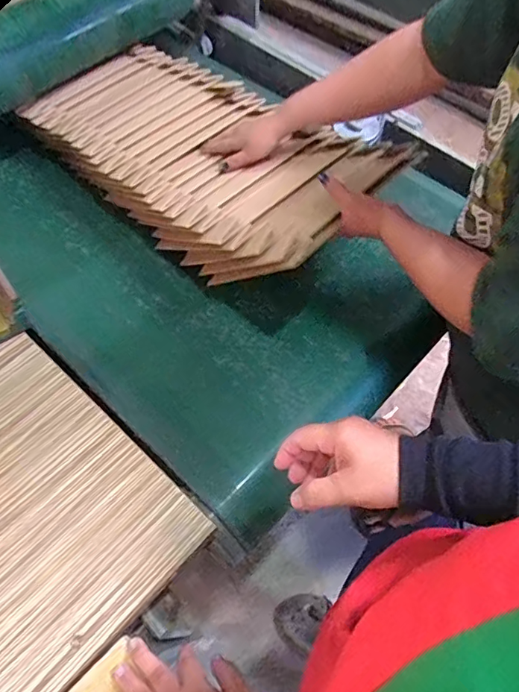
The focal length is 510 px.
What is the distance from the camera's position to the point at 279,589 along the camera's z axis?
1.247m

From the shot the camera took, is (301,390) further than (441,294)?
Yes

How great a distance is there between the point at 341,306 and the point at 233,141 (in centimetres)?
31.0

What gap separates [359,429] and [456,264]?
0.789 ft

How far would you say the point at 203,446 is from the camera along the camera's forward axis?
0.676 metres

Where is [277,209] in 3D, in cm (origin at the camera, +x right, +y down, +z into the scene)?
(2.5, -19.4, 71.8)

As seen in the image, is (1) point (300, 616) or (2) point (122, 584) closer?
(2) point (122, 584)

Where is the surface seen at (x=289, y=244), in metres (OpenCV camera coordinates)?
(0.039, -0.129, 0.647)

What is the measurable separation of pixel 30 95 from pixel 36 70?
5.2 cm

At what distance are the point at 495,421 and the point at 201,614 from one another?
882 millimetres

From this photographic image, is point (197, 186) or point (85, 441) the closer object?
point (85, 441)

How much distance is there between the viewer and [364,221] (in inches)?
25.26

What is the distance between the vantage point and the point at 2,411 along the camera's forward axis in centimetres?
66.8

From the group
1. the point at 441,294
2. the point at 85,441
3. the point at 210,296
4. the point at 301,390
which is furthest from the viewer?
the point at 210,296

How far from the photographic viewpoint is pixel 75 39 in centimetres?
95.7

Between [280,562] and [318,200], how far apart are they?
0.934 meters

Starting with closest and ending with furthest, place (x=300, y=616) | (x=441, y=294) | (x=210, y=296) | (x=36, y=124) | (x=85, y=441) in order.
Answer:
(x=441, y=294) → (x=85, y=441) → (x=210, y=296) → (x=36, y=124) → (x=300, y=616)

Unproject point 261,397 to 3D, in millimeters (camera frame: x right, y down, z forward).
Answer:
(3, 74, 726)

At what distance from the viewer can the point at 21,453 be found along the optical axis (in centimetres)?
64.3

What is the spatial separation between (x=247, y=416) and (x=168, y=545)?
0.198 metres

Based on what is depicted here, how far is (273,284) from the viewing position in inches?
33.36

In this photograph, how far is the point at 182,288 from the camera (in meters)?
0.850

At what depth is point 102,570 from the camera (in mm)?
580
